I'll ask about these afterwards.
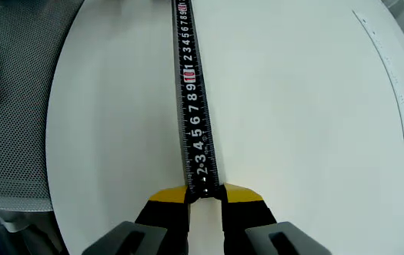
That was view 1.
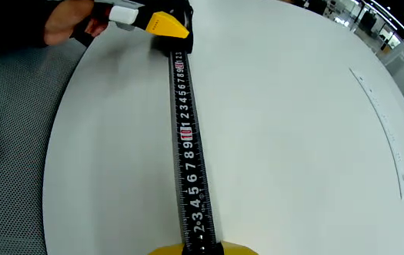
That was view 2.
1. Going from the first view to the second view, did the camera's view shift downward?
no
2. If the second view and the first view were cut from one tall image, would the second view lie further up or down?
up
